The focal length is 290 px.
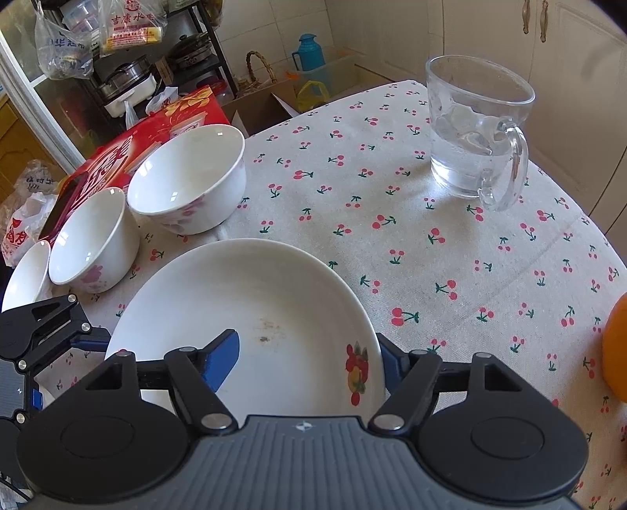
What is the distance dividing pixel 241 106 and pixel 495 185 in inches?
35.06

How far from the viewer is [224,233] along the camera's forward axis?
24.1cm

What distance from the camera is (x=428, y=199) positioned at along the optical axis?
0.22 meters

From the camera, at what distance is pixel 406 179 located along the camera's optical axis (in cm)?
23.0

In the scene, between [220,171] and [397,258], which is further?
[220,171]

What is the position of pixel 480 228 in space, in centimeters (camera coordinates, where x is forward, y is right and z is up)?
(19.2, 13.5, 3.1)

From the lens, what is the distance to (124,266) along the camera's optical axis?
229 mm

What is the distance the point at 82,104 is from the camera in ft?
2.96

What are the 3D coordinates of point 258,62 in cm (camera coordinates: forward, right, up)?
(129.6, -24.8, 113.6)

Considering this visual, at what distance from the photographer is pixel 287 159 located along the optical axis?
273 mm

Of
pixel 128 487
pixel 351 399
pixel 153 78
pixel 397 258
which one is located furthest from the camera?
pixel 153 78

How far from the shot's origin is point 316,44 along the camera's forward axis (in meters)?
1.17

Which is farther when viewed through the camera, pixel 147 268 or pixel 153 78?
pixel 153 78

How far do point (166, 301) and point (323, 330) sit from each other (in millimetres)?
98

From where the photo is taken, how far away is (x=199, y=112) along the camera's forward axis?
0.45 meters

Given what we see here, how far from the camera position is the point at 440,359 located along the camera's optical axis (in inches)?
3.34

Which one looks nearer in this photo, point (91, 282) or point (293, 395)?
point (293, 395)

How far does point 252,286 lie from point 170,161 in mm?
171

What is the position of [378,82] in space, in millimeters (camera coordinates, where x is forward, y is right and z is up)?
(1282, 395, 991)

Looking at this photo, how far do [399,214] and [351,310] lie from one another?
4.40 inches

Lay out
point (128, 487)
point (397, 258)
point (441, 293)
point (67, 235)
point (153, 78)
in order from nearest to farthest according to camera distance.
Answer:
point (128, 487) < point (441, 293) < point (397, 258) < point (67, 235) < point (153, 78)

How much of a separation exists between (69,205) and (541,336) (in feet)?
2.24

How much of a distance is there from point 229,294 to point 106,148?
23.11 inches
